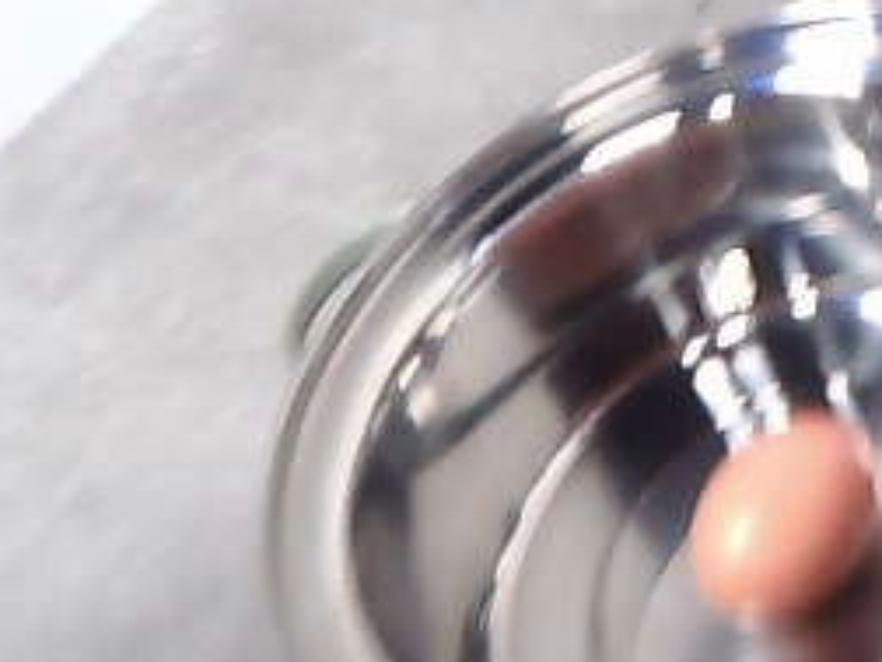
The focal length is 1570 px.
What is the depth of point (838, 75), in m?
0.40
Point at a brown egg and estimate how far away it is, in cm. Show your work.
Pixel: (789, 509)
Endpoints: (708, 597), (862, 443)
Apparent size = sqrt((862 - 708)**2 + (597 - 443)**2) = 218 px
Actual size ~ 5.4 cm
Depth = focal length * actual size / apparent size = 1570 * 5.4 / 218 = 38.9 cm
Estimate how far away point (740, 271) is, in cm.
45.0
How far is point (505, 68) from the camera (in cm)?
70.5
